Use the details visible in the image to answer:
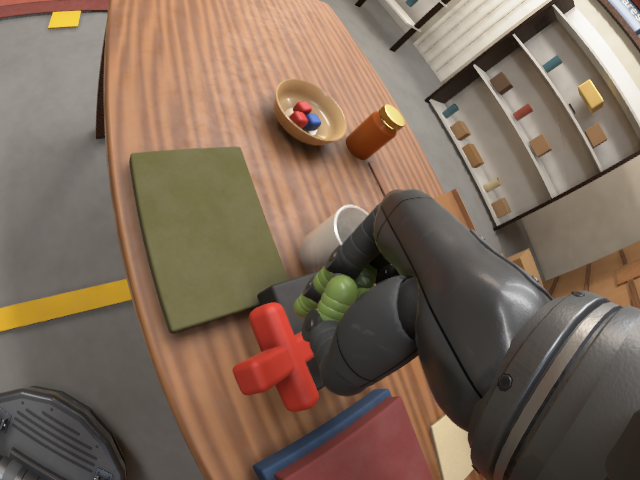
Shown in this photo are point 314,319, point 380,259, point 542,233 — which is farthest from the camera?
point 542,233

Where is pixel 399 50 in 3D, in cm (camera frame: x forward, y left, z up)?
(380.0, -111.3, 265.4)

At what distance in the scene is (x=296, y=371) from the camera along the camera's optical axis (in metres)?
0.210

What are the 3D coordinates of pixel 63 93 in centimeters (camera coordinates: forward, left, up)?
(107.2, 125.3, 71.6)

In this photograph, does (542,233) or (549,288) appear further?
(542,233)

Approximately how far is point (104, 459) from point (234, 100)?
3.153 feet

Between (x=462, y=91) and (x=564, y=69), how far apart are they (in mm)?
1333

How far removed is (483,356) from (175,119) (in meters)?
0.536

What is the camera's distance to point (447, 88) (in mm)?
3211

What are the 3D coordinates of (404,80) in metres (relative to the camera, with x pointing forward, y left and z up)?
(3.323, -0.996, 1.879)

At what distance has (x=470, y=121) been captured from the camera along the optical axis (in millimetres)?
3375

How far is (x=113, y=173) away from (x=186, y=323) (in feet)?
0.772

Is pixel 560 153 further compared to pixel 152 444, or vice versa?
pixel 560 153

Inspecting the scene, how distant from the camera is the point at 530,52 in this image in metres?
2.571

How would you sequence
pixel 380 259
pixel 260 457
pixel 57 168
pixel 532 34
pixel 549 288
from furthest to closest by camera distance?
pixel 549 288
pixel 532 34
pixel 57 168
pixel 260 457
pixel 380 259

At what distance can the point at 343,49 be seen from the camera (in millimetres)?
911

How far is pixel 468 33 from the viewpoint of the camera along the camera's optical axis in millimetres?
3692

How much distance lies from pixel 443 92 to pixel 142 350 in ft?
12.420

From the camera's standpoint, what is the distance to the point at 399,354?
0.097 meters

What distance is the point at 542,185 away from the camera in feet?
9.421

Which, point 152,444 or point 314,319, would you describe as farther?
point 152,444

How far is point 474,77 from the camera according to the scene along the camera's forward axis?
10.223 feet

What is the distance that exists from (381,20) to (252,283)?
204.39 inches
